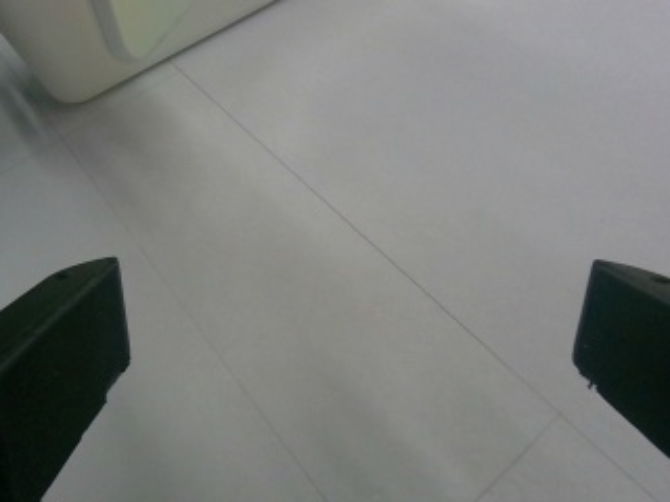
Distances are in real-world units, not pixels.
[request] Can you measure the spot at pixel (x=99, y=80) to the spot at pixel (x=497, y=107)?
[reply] That's roughly 25.5 centimeters.
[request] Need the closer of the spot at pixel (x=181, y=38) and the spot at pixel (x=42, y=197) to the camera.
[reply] That would be the spot at pixel (x=42, y=197).
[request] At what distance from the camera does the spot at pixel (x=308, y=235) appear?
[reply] That's 23.7 centimeters.
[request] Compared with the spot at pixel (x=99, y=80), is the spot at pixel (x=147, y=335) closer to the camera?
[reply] yes
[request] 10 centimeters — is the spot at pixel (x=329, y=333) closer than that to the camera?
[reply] no
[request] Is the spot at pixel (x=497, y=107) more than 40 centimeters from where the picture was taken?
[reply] no
